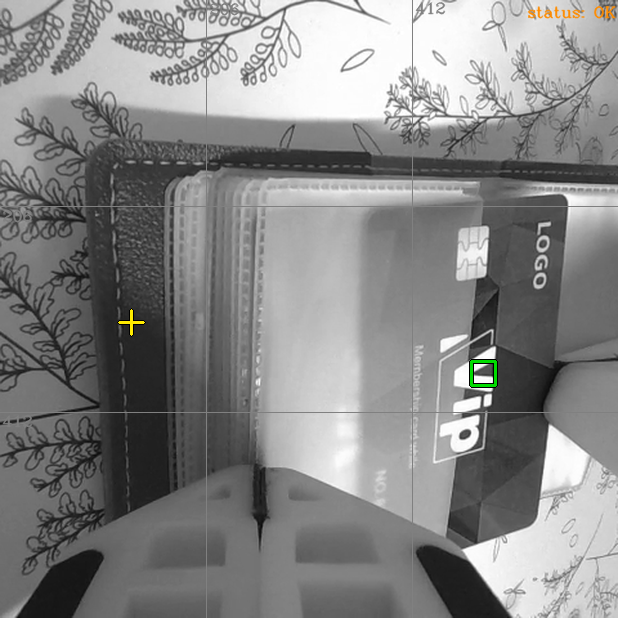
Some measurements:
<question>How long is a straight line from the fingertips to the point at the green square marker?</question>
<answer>about 2.2 inches</answer>
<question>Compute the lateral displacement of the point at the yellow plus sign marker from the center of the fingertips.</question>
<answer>left by 0.8 inches</answer>
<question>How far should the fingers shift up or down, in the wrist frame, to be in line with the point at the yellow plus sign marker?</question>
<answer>up by 1.3 inches</answer>
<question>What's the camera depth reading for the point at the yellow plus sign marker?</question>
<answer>about 3.2 inches</answer>
